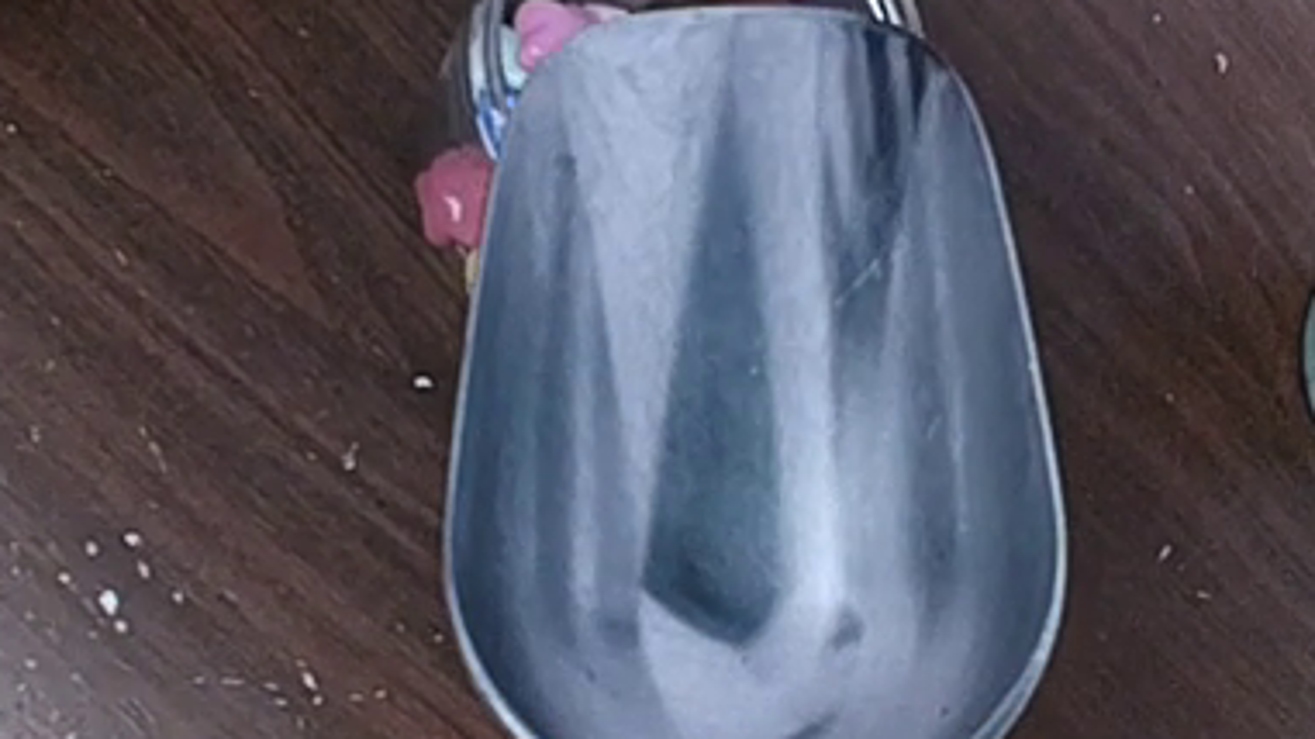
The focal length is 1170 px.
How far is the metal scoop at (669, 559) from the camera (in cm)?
11.5
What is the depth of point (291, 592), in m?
0.247
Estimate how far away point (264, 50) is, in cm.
26.5
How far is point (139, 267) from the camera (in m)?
0.246
